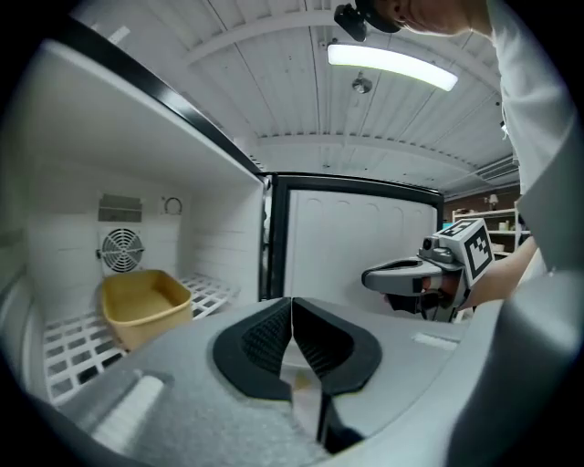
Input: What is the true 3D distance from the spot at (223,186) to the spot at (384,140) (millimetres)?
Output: 3076 mm.
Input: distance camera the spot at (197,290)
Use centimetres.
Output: 24.5 cm.
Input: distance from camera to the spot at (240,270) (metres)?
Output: 0.296 m.
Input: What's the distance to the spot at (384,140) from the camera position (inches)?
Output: 80.7 in.
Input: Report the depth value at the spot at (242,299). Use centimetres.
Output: 29.5 cm.
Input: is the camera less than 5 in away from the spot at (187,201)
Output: No.
